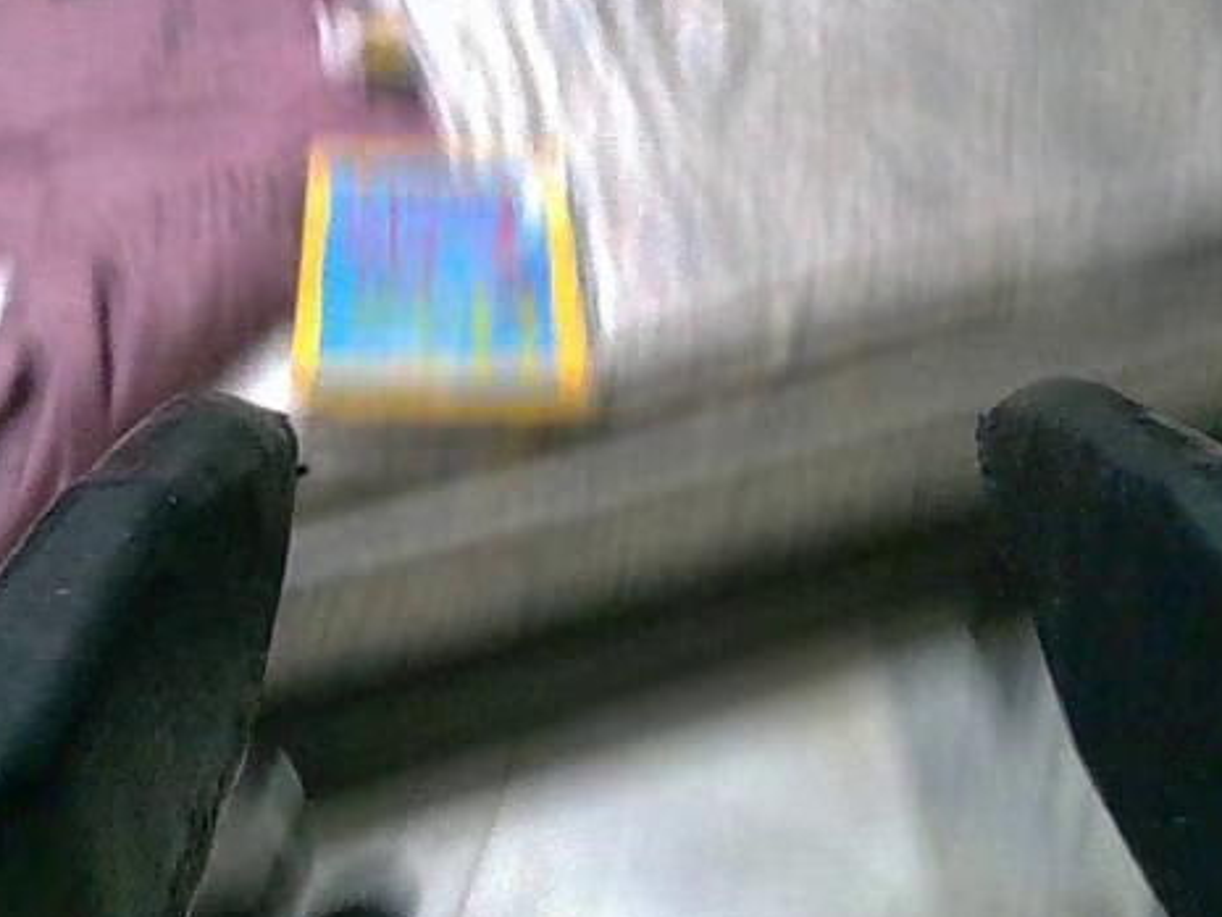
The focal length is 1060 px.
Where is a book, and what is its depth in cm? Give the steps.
Pixel: (437, 298)
Opposite edges: (300, 281), (579, 281)
Size in the image = 579 - 300 = 279 px
Physical size ~ 16.0 cm
Depth = focal length * physical size / size in the image = 1060 * 16.0 / 279 = 60.8 cm
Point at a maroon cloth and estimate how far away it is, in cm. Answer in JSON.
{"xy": [98, 130], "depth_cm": 72.5}
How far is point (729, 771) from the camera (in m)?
0.82
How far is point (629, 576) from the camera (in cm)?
73.5
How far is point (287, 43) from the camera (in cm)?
76.4
